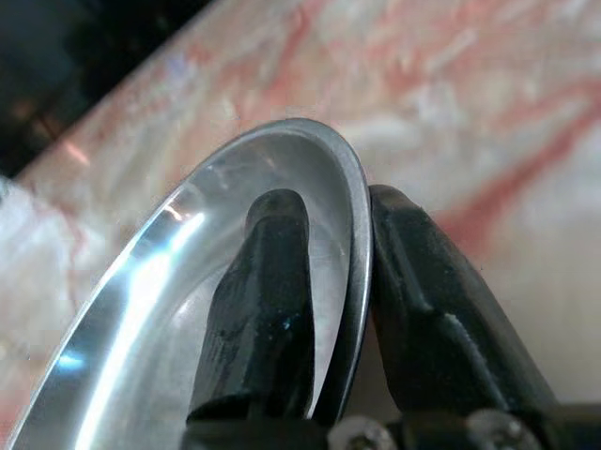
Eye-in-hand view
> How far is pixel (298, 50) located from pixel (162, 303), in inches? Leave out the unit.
10.2
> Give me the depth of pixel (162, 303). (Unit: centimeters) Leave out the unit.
20.2
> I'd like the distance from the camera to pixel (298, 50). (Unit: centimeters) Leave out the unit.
35.0
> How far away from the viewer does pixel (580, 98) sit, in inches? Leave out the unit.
5.6
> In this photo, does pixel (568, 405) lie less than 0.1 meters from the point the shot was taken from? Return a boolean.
True
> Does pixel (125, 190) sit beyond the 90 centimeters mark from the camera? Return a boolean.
False
